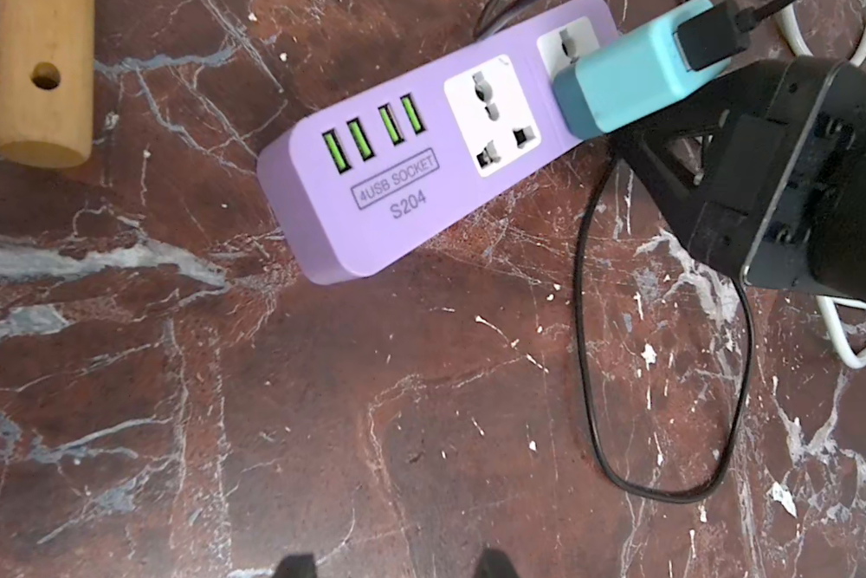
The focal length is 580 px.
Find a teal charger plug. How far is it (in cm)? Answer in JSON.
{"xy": [634, 75], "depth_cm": 19.2}
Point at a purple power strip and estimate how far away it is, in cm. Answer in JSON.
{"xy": [386, 165], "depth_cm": 18.4}
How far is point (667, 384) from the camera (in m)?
0.287
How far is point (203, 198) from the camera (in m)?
0.185
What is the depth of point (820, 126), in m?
0.169
